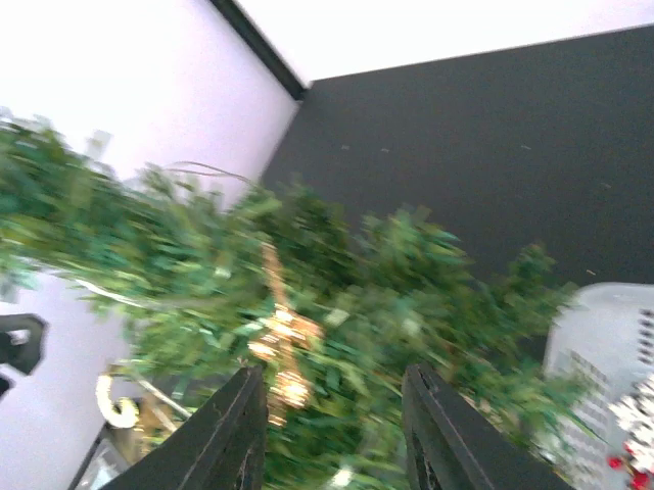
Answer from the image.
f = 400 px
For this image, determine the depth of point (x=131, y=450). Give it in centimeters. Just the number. 64.5
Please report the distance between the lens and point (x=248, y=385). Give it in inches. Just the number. 3.2
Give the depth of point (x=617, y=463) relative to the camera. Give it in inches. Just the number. 12.2
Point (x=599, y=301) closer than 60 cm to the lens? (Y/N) Y.
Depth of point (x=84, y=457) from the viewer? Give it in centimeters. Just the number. 70.5
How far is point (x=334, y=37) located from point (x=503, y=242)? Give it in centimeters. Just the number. 49.9
